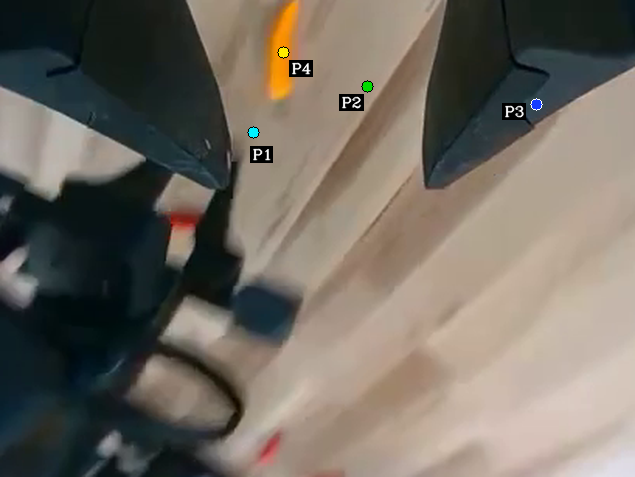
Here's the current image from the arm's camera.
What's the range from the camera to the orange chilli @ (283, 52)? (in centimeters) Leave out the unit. 30.8
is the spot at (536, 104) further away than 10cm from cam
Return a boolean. false
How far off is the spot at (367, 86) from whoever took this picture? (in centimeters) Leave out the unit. 29.9
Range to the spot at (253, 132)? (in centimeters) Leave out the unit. 35.4
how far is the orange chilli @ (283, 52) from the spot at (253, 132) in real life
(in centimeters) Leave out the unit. 6.5
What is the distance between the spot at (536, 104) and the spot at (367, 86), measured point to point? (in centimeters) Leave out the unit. 24.4
